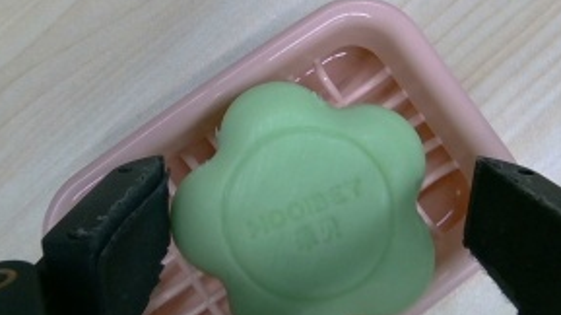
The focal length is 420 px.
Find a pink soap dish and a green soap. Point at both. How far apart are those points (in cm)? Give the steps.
Pink soap dish: at (354, 53), depth ≈ 14.1 cm
Green soap: at (299, 226), depth ≈ 9.5 cm
Offset across the image ≈ 5.4 cm
Depth offset = 14.1 − 9.5 = 4.6 cm
Total distance = √(offset across the image² + depth offset²) = √(5.4² + 4.6²) = 7.1 cm
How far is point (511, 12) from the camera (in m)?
0.151
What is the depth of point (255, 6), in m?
0.151
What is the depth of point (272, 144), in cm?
9.7
